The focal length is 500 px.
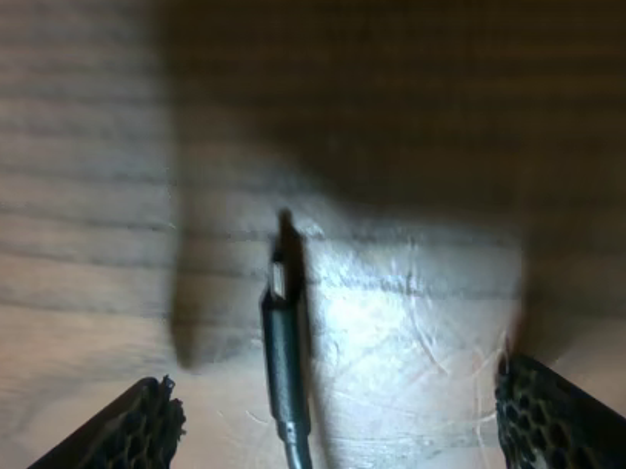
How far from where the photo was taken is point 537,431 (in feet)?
0.26

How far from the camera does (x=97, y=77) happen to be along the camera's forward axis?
76 mm

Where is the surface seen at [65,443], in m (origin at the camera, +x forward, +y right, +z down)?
(0.070, -0.035, 0.029)

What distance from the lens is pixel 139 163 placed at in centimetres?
8.3

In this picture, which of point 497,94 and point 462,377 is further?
point 462,377

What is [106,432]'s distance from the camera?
0.237 ft

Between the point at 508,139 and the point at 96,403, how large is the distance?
0.10 m

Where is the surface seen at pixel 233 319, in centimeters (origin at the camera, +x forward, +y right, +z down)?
(9.8, -1.5, 1.6)

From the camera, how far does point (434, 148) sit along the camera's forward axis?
0.08m

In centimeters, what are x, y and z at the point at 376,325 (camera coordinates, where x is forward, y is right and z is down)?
(9.5, 1.2, 1.7)

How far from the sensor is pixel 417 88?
0.236 feet

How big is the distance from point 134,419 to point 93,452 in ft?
0.04

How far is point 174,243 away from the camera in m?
0.09

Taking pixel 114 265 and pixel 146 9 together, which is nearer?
pixel 146 9

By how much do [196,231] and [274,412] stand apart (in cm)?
3.8

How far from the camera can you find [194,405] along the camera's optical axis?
11.2 cm

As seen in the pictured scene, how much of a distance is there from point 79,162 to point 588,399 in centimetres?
9.6

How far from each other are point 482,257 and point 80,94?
70 mm

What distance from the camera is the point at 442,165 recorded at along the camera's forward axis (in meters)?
0.08

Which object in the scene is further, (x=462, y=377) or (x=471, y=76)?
(x=462, y=377)

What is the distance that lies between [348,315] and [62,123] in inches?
2.34
